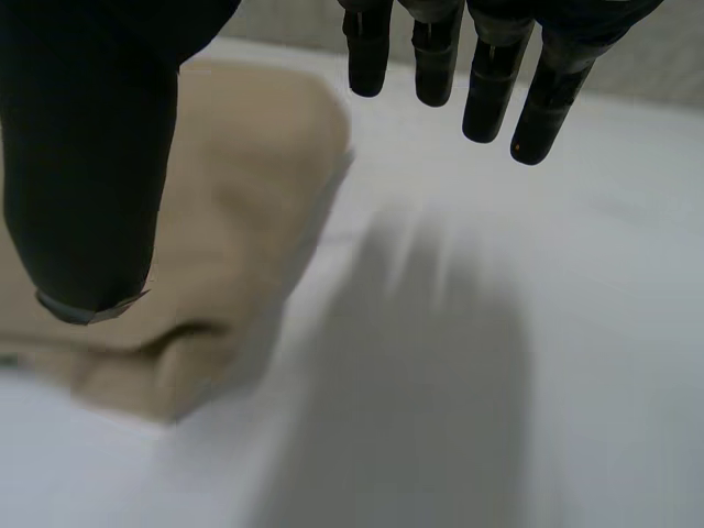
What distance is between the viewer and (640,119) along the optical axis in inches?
20.01

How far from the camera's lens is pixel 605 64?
0.589 metres

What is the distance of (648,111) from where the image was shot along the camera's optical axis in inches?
21.00

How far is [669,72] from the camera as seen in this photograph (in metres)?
0.574

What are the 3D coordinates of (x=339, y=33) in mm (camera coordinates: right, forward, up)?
(-14, 664, 350)

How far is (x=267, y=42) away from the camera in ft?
2.288

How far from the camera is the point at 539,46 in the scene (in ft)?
1.960

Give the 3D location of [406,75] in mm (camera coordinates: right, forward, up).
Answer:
(75, 555, 238)

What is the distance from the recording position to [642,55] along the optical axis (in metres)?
0.572

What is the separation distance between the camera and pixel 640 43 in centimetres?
56.6

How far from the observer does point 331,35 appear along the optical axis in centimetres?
66.7

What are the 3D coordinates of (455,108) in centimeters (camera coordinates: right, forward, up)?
(12.2, 48.8, 17.2)
